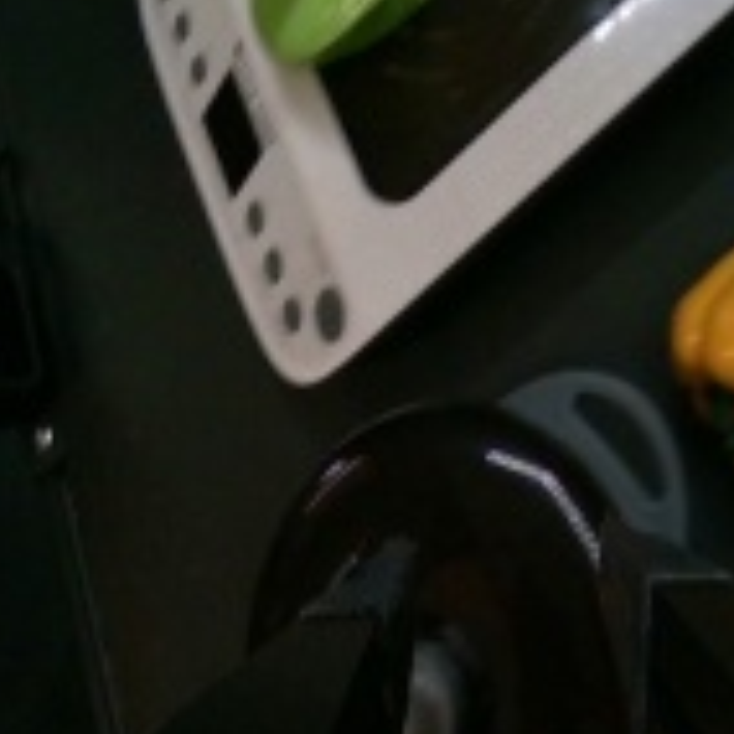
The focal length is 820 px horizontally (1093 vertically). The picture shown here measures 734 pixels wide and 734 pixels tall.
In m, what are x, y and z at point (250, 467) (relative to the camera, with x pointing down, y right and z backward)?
(0.028, -0.041, -0.300)

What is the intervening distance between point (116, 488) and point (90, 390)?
0.03 metres

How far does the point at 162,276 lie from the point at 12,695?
0.924 feet

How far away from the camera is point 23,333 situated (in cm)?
34.1

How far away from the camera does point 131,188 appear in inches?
13.43

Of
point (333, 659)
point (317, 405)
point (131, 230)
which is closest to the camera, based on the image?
point (333, 659)

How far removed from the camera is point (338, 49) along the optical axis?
244 mm

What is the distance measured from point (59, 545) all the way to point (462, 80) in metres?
0.21

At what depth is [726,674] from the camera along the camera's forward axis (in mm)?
86

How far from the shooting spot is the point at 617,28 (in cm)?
22.7

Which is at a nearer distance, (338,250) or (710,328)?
(710,328)

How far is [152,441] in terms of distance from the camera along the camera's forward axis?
0.32 meters

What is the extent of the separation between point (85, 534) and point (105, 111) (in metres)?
0.13

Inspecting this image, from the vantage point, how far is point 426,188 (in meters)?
0.25

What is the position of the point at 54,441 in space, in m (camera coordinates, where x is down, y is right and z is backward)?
(0.023, -0.125, -0.343)

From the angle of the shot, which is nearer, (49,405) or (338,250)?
(338,250)

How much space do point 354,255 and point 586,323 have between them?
0.07 meters

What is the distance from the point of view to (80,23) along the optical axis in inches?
14.37

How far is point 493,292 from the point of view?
10.53 inches

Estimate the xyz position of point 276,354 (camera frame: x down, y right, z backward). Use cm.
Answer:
(-0.3, -2.9, -27.5)

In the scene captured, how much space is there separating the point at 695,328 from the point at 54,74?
0.927 feet

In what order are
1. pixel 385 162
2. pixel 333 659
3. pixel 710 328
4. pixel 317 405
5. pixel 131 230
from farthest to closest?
pixel 131 230
pixel 317 405
pixel 385 162
pixel 710 328
pixel 333 659
